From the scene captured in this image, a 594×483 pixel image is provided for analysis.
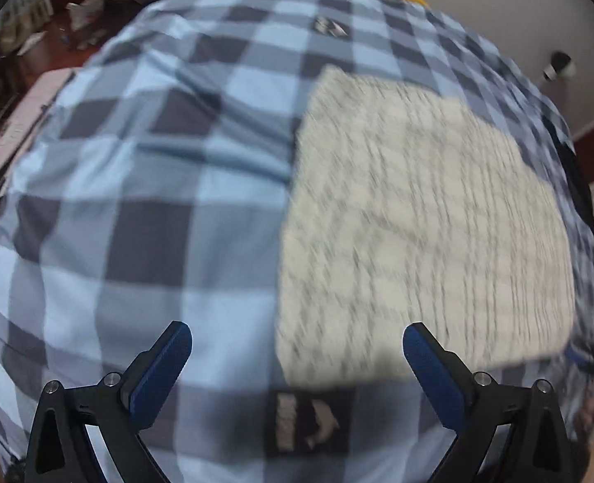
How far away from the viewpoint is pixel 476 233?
0.774 feet

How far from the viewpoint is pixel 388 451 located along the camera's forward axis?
0.166m

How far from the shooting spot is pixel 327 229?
0.190 meters

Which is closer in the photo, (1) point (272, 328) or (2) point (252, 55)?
(1) point (272, 328)

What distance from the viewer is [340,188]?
0.656ft

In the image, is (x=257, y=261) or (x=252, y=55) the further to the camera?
(x=252, y=55)

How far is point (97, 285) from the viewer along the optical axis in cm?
16.0

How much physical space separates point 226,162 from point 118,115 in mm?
153

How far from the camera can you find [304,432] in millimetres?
163

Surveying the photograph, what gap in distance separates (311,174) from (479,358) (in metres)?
0.258

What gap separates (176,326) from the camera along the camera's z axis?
9.7cm

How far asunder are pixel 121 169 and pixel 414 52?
53.0 cm

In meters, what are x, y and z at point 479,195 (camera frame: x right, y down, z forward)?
(0.229, -0.059, 0.256)

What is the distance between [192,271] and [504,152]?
47.7cm

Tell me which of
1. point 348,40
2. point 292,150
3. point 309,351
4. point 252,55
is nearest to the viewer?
point 309,351

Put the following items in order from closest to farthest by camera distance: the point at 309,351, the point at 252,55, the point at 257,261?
the point at 309,351
the point at 257,261
the point at 252,55

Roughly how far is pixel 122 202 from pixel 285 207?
0.147 metres

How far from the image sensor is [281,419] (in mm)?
163

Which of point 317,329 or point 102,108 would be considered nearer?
point 317,329

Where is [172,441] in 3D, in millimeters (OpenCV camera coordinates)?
(-100, 158, 137)

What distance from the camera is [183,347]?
0.095 metres

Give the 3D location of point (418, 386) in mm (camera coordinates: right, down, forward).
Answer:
(113, 134, 190)

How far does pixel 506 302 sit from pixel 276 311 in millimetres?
277
